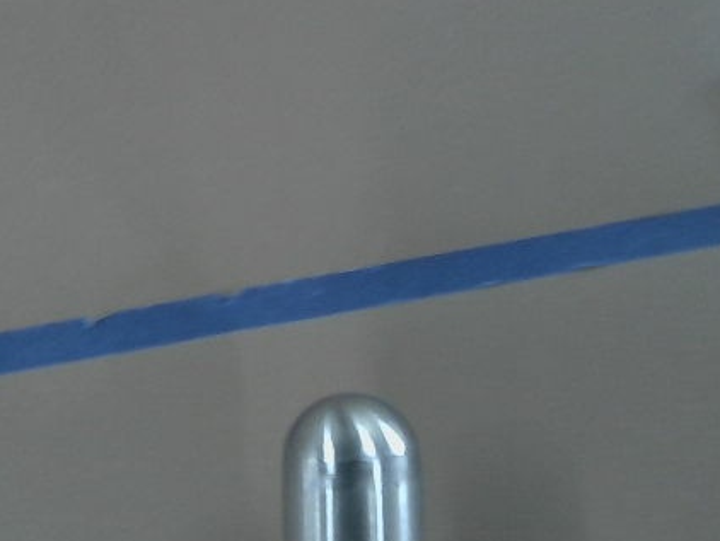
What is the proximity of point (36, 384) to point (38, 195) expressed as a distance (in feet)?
0.147

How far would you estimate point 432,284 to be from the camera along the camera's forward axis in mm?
194

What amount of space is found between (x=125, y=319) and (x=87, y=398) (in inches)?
0.80

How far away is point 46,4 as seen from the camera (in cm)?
18.5

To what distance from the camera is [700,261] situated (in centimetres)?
20.2

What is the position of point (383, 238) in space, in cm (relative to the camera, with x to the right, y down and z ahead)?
(0.5, -0.8, 19.3)

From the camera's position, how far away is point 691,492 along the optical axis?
0.200 meters

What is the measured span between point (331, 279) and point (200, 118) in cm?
5.0

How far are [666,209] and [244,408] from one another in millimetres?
114

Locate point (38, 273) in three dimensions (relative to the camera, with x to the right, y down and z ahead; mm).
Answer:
(-76, 1, 183)

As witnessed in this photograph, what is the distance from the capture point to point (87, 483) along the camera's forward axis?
18.2cm

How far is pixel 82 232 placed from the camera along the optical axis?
184 millimetres

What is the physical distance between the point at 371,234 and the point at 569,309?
52 millimetres

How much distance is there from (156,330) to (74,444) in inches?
1.29

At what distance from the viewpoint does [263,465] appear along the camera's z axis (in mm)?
188

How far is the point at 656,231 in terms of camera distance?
200 mm

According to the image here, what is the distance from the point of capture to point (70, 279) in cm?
18.4

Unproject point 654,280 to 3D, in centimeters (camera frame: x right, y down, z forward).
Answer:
(7.2, 0.3, 20.0)
